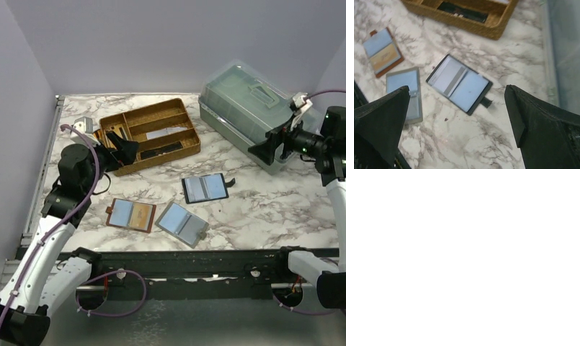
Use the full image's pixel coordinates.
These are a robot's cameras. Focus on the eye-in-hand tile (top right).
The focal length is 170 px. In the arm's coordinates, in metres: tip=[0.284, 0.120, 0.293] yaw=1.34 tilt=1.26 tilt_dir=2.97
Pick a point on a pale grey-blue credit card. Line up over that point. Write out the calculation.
Pale grey-blue credit card: at (448, 75)
Going straight down, the gripper lands at: (487, 119)
Error right in the image ~ -0.098 m
Error up in the image ~ 0.117 m
Image right, in the arm's axes = (cos(yaw), sin(yaw)) = (cos(1.34), sin(1.34)) = (0.229, 0.973)
Image up, in the arm's axes = (-sin(yaw), cos(yaw)) = (-0.973, 0.229)
Move = error right * image right + error up * image up = -0.098 * (0.229, 0.973) + 0.117 * (-0.973, 0.229) = (-0.136, -0.069) m
Goal = tip + move = (0.284, 0.120) + (-0.136, -0.069) = (0.148, 0.051) m
Length of the move = sqrt((-0.136)**2 + (-0.069)**2) = 0.153 m
Lined up already (within 0.02 m)? 0.153 >= 0.02, so no
